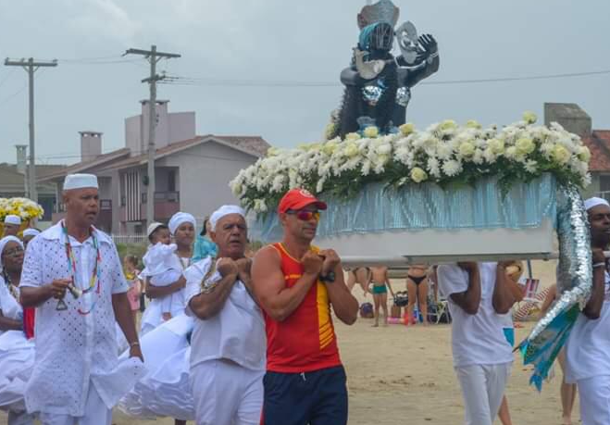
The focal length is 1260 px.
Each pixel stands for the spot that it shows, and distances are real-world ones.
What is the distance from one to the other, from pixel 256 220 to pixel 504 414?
157 inches

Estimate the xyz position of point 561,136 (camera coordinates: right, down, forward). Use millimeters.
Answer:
(1530, -453, 7541)

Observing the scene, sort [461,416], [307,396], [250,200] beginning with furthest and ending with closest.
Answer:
[461,416], [250,200], [307,396]

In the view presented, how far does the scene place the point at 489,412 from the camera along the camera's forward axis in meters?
8.73

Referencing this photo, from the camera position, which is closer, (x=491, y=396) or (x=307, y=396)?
(x=307, y=396)

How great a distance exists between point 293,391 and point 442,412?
716 centimetres

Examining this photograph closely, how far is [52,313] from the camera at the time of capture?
7822mm

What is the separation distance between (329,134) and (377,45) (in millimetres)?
887

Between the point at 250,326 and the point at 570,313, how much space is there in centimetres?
200

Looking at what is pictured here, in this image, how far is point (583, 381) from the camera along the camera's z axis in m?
7.97

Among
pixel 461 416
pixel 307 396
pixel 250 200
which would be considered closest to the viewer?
pixel 307 396

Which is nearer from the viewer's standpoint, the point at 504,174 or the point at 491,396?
the point at 504,174

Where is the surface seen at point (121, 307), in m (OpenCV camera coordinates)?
(-1.20, 0.62, 8.18)

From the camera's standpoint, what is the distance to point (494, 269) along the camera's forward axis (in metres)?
9.25

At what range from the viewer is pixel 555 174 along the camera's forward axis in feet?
24.9

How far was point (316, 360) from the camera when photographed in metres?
7.05

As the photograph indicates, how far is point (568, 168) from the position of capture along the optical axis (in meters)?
7.54

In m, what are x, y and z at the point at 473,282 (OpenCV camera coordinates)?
(1.17, 0.49, 8.76)

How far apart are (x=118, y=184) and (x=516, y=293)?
60.2 m

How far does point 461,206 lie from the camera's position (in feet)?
24.8

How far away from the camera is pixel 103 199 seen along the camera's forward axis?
69983 millimetres

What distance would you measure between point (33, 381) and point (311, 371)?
190 centimetres
